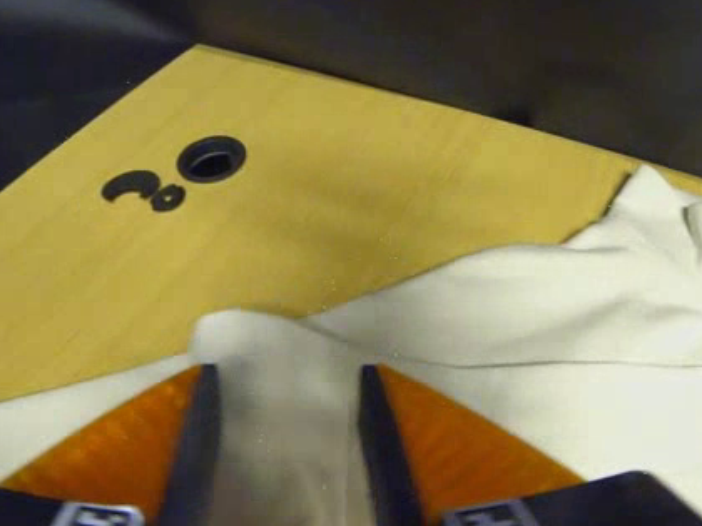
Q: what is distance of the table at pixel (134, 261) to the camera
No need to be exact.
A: Estimated at 34 cm.
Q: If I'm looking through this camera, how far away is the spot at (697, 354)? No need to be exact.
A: About 26 cm from the camera.
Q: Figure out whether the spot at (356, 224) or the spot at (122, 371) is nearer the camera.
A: That's the spot at (122, 371).
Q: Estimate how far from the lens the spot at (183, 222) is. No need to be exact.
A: It's about 36 cm away.
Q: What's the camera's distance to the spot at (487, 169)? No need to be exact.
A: It's roughly 37 cm from the lens.
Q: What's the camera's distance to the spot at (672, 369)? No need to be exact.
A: 25 cm, roughly.
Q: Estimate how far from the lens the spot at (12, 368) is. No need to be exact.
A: The depth is 29 cm.
